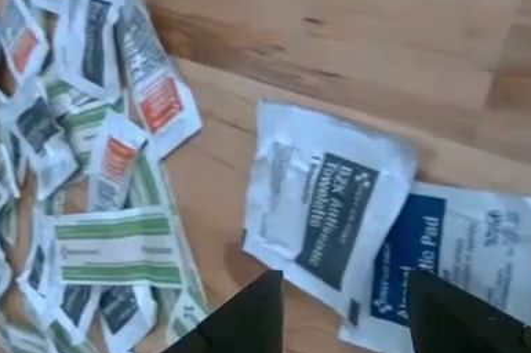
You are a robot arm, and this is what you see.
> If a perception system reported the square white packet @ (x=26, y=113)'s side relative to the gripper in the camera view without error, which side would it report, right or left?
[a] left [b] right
a
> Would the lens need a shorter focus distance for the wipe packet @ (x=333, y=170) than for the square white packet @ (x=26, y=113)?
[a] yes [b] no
a
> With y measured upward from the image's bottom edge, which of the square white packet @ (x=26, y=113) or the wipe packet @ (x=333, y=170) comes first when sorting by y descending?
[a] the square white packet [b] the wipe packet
a
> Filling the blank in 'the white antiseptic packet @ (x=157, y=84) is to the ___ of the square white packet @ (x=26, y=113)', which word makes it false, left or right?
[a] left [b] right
a
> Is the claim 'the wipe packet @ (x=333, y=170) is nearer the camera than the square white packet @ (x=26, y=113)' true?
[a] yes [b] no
a
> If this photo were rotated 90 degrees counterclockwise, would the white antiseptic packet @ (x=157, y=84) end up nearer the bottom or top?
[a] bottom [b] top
a
